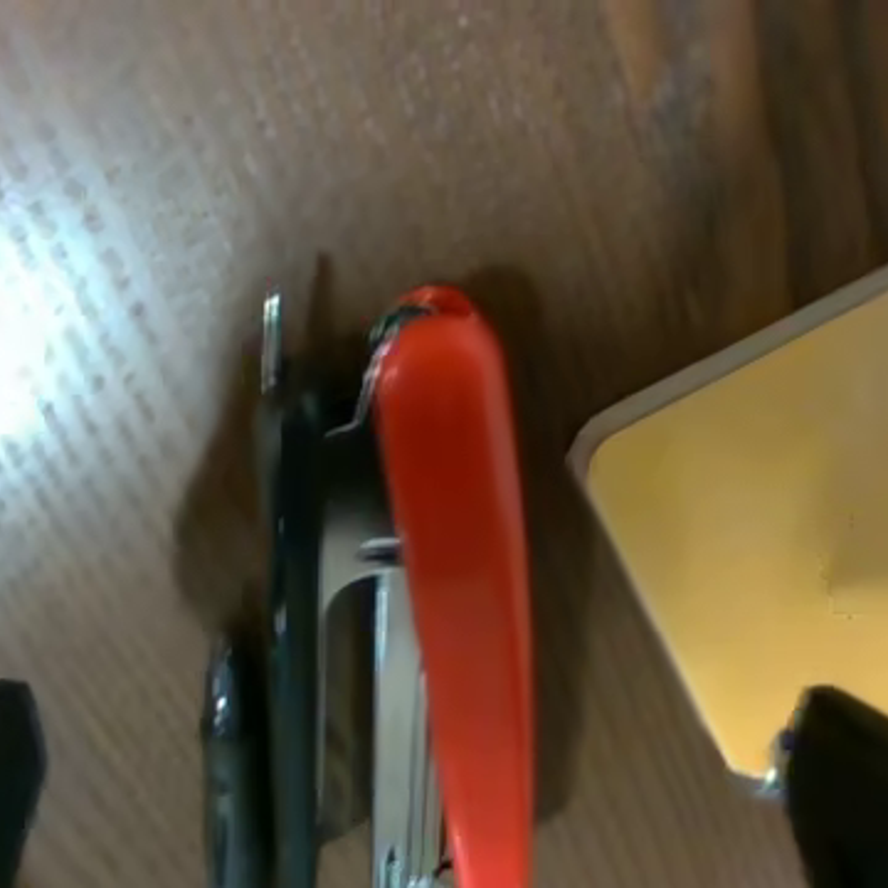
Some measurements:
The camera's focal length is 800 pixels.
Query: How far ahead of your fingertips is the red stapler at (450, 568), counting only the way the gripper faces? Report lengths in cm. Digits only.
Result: 1.4
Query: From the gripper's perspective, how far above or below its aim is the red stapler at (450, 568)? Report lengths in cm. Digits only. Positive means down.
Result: -1.3
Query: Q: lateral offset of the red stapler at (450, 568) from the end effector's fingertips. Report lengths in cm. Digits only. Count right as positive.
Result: 0.6
